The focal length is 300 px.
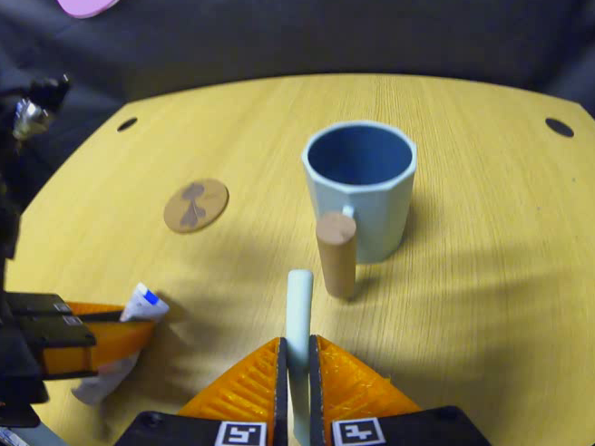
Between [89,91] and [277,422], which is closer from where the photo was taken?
[277,422]

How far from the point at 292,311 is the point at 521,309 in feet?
0.632

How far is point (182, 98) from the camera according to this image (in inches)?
22.92

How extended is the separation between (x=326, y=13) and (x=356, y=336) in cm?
55.0

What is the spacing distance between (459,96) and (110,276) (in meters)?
0.597

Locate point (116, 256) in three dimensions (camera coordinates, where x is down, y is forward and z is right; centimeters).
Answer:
(4.5, 29.5, -21.3)

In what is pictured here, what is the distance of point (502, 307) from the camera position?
18.4 cm

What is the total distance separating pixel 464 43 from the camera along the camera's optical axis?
0.371 m

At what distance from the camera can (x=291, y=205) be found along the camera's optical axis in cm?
29.9

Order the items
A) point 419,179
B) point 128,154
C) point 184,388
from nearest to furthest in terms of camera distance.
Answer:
point 184,388 → point 419,179 → point 128,154

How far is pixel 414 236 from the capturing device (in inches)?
9.75

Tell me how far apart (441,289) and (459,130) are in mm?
263

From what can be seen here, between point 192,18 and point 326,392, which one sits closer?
point 326,392

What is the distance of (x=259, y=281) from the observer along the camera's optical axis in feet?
0.807

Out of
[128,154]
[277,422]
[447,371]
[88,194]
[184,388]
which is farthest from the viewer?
[128,154]

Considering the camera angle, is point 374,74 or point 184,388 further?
point 374,74

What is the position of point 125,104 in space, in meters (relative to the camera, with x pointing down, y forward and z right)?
(-0.368, 0.638, -0.472)

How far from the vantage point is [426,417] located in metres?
0.061

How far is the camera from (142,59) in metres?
0.469

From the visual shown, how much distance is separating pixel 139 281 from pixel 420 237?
28.1cm

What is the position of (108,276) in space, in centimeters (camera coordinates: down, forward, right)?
(7.0, 27.6, -21.5)

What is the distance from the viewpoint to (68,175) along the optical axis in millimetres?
472

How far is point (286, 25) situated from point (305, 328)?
0.552 m
